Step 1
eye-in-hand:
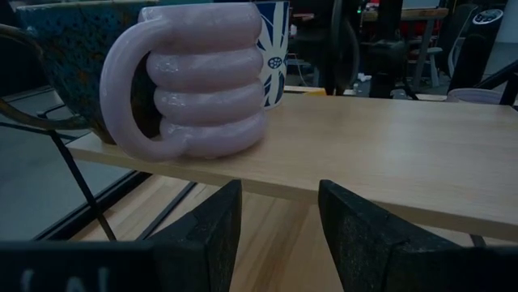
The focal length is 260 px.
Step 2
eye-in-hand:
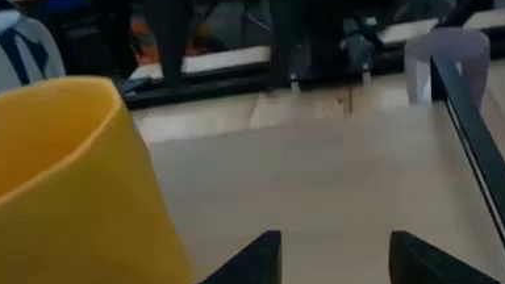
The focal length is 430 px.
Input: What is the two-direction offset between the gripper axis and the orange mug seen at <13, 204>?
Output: To point right at the orange mug seen at <13, 204>, I need to shift 8.5 centimeters left and 1.2 centimeters up.
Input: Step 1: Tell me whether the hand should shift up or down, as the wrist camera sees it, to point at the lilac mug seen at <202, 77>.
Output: To point right at the lilac mug seen at <202, 77>, the image-frame shift for the gripper is up.
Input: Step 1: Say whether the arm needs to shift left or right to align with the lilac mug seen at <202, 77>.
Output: The side of the gripper that the lilac mug seen at <202, 77> is on is the left.
